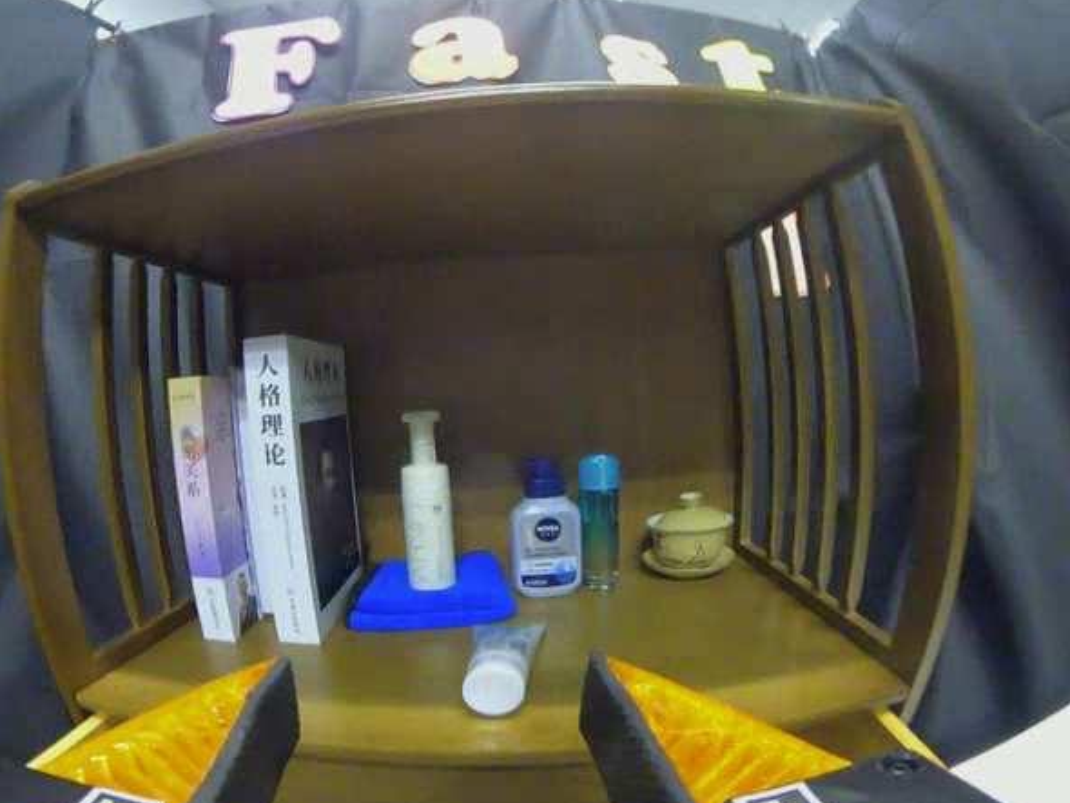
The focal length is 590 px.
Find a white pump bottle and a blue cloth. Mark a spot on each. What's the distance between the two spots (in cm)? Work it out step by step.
White pump bottle: pixel (428, 542), depth ≈ 50.5 cm
Blue cloth: pixel (477, 602), depth ≈ 45.8 cm
Gap across the image ≈ 6.2 cm
Depth gap = 50.5 - 45.8 = 4.7 cm
Distance = sqrt(gap across the image^2 + depth gap^2) = sqrt(6.2^2 + 4.7^2) = 7.8 cm
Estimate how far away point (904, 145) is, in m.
0.214
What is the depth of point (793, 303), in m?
0.416
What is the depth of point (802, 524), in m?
0.422
